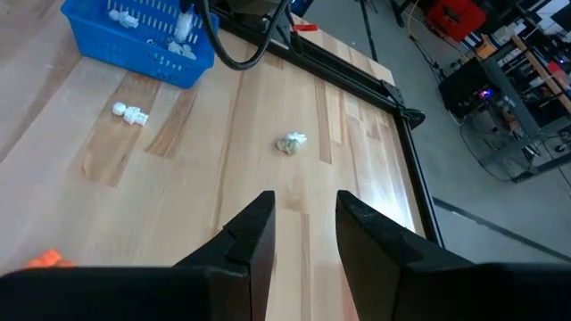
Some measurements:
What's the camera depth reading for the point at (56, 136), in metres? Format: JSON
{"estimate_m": 0.271}
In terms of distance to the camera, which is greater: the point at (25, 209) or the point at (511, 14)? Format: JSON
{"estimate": "point at (511, 14)"}
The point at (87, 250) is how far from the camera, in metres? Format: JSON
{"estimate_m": 0.238}
